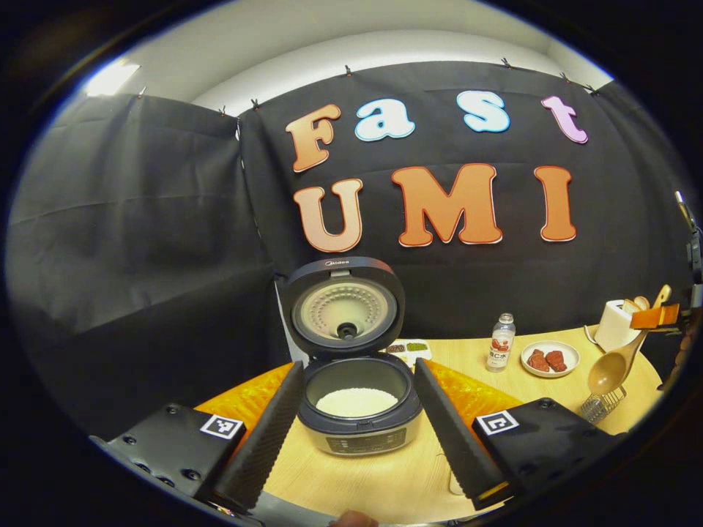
est. distance the rice cooker at pixel x=359, y=406 to the surface at x=233, y=109: 69.2 inches.
sensor-to-rice cooker at pixel x=359, y=406 distance: 16.2 inches.
camera distance difference the surface at x=380, y=147 vs the surface at x=446, y=401: 26.5 inches.
the surface at x=352, y=148 z distance from camera: 32.0 inches.
camera-nearest of the surface at x=177, y=320 and the surface at x=337, y=372: The surface at x=337, y=372.
the surface at x=468, y=372 vs the surface at x=233, y=109 closest: The surface at x=468, y=372.
